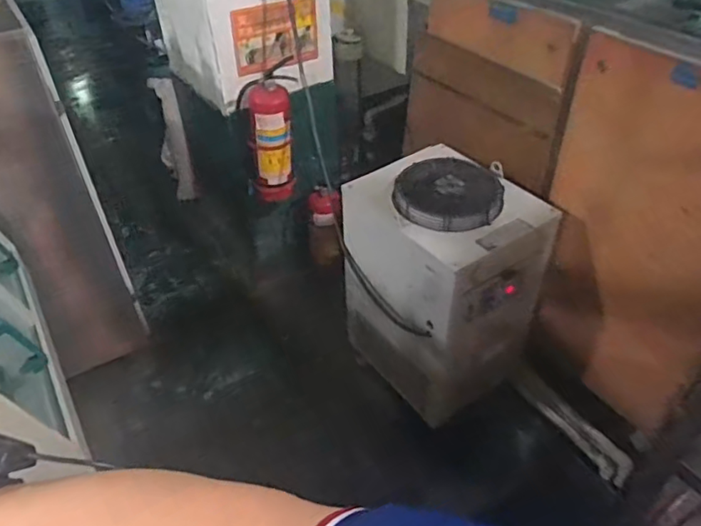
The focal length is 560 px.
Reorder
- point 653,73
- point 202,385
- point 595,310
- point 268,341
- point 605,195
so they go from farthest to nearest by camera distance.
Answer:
point 268,341
point 202,385
point 595,310
point 605,195
point 653,73

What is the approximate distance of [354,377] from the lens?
197.0 cm

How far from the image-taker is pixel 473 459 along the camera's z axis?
5.443 ft

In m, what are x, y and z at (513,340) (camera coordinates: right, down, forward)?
(0.454, 0.218, 1.586)

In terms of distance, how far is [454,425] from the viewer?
166.4 cm

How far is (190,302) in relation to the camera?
6.944ft

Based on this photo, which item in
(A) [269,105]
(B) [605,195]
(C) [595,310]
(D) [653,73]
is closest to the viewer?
(D) [653,73]

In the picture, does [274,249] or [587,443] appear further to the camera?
[274,249]

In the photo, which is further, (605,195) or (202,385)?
(202,385)

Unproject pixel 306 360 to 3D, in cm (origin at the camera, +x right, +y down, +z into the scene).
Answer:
(-16.4, 36.2, 206.8)

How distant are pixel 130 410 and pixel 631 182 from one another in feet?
5.135

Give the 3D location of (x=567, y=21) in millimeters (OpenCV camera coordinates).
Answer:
(475, -530, 1278)

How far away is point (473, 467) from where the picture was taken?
1660 millimetres

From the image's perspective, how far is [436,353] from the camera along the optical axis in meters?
1.481

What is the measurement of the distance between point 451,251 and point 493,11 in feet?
2.003

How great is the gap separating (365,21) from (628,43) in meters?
1.033

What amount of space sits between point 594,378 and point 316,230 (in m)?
1.011

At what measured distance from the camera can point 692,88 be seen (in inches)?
41.41

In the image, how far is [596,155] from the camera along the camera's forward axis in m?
1.293

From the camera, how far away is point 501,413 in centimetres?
165.8

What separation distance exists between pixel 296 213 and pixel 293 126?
1.109 ft

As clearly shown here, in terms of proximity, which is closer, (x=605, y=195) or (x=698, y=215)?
(x=698, y=215)

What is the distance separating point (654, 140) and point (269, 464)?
1.433 m
